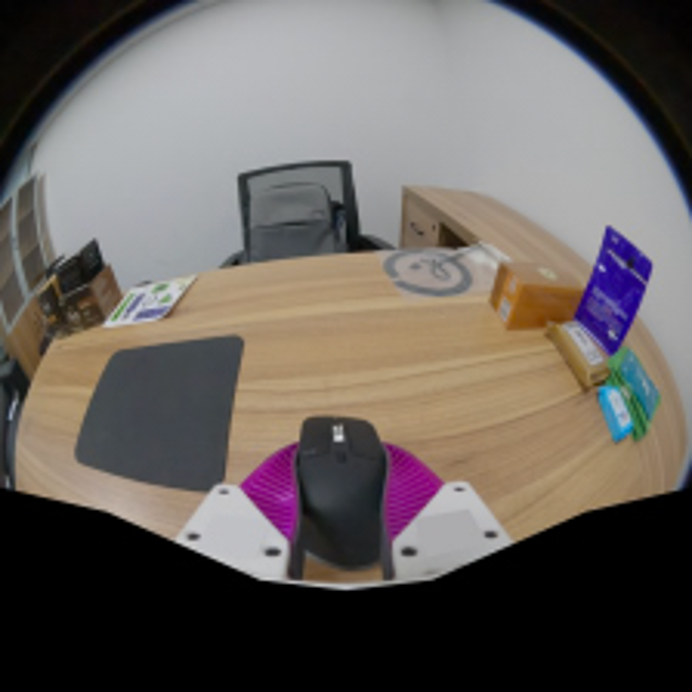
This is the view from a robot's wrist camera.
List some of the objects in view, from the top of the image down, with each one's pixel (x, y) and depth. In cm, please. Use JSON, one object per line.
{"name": "black office chair", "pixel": [307, 208], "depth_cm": 78.7}
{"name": "wooden cabinet", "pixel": [424, 223], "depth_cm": 93.9}
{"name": "small brown box", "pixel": [526, 295], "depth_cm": 30.0}
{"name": "white printed booklet", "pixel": [152, 301], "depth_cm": 42.8}
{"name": "black mouse pad", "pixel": [159, 415], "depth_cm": 24.5}

